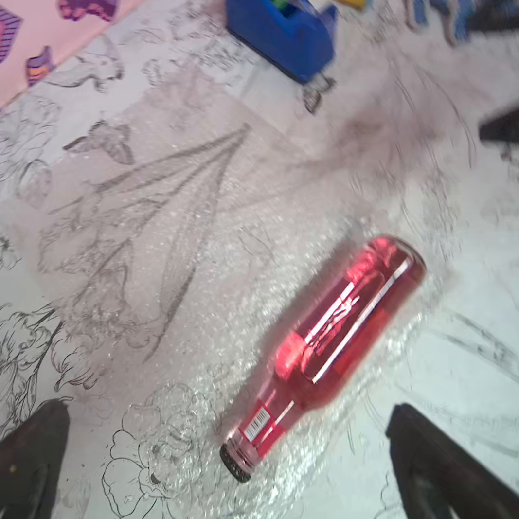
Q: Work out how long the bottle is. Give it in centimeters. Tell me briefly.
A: Maybe 21.2 centimetres.
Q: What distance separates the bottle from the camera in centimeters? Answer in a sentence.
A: I'd estimate 24.9 centimetres.
